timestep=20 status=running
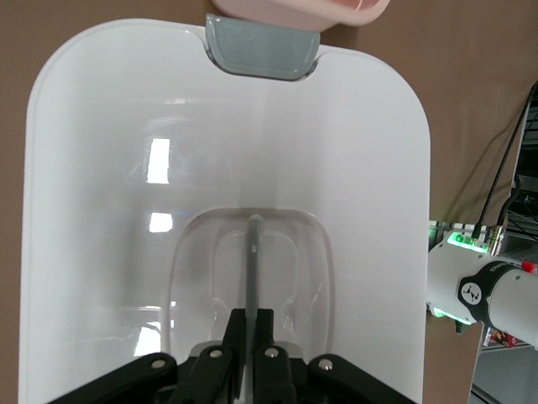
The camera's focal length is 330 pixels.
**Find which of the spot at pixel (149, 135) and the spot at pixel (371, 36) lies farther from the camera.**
The spot at pixel (371, 36)

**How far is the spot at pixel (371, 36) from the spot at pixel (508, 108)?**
About 37.4 cm

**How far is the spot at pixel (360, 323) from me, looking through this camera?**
About 19.3 cm

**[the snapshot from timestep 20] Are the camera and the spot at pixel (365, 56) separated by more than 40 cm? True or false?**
False

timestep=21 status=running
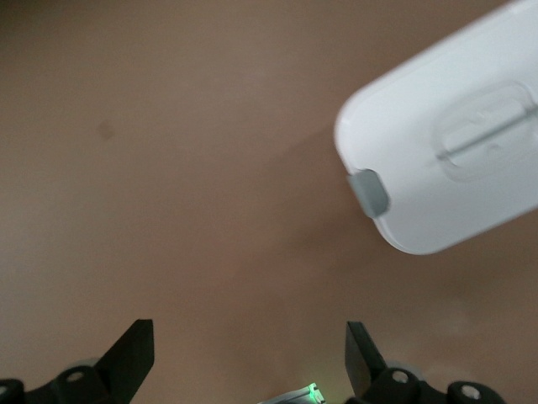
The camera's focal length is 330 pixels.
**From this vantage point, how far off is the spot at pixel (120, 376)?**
About 11.8 cm

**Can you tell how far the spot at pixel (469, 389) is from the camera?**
About 9.6 cm

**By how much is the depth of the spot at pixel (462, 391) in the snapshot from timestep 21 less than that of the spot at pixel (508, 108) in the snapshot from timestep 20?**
57.7 cm

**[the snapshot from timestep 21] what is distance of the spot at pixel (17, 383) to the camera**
About 9.8 cm

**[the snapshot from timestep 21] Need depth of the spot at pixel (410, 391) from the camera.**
About 9.8 cm

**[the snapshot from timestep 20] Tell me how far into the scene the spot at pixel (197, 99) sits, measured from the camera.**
About 16.9 cm

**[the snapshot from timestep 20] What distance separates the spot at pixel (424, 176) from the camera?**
About 19.0 cm

